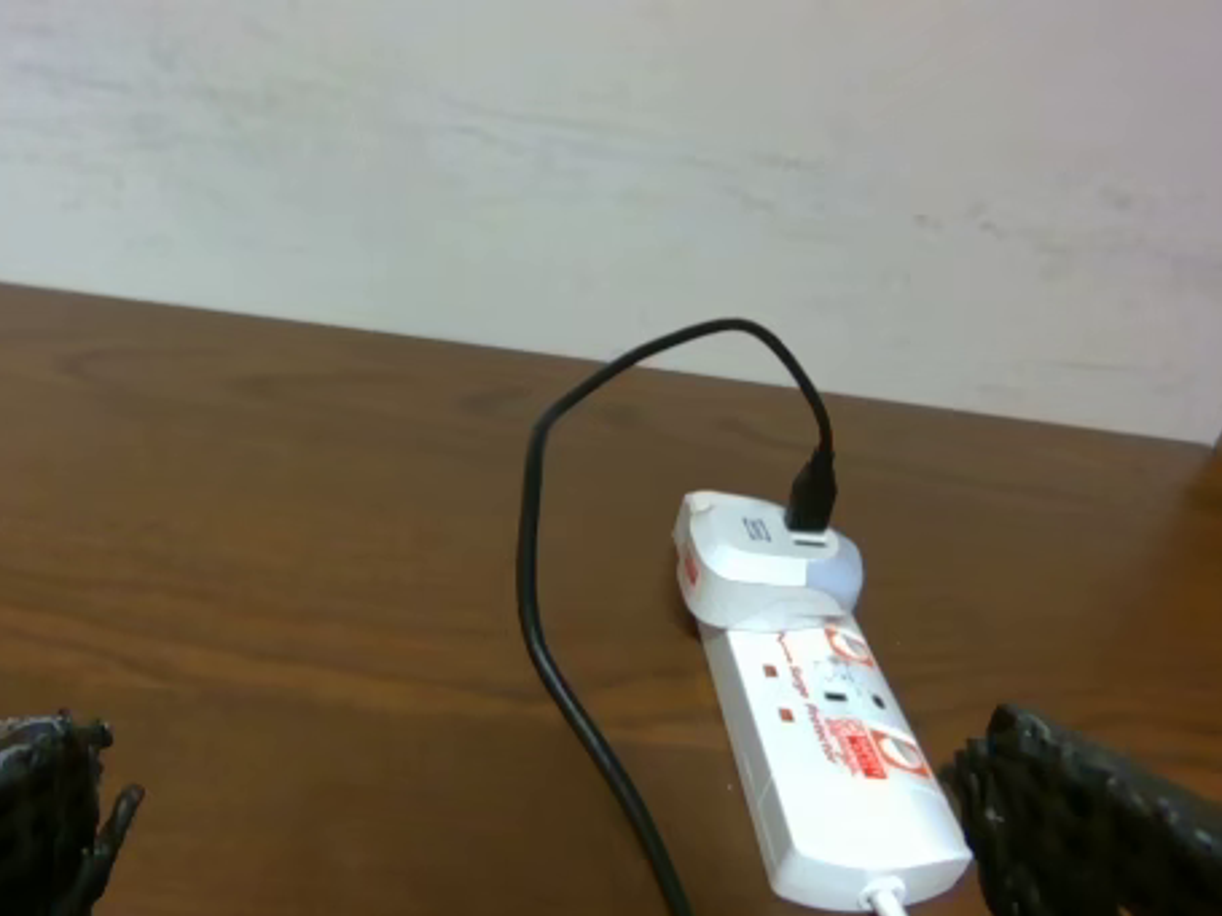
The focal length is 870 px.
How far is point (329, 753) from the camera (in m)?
0.295
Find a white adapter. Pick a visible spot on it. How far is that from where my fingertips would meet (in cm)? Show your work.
Where the fingertips would meet: at (513, 799), depth ≈ 9.5 cm
White adapter: at (860, 836), depth ≈ 26.4 cm
Forward = object depth - fingertip depth = 26.4 - 9.5 = 16.9 cm
Right of the fingertips ≈ 10.5 cm
Down from the fingertips ≈ 7.4 cm
Total distance = √(forward² + right² + down²) = √(16.9² + 10.5² + 7.4²) = 21.2 cm
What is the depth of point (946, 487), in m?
0.523
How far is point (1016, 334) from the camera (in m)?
0.616
